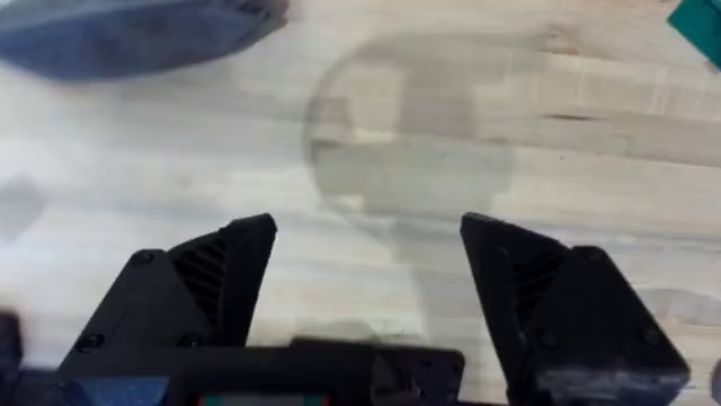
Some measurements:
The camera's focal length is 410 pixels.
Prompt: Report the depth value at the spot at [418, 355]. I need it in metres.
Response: 0.464 metres.

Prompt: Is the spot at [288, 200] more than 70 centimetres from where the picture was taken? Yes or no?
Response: No.

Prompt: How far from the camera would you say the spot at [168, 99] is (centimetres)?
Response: 39.1 centimetres.

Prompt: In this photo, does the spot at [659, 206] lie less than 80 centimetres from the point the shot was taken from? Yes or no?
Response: Yes.

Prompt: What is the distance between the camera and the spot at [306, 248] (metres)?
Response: 0.436 metres.

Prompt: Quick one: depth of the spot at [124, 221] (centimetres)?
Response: 42.2 centimetres.

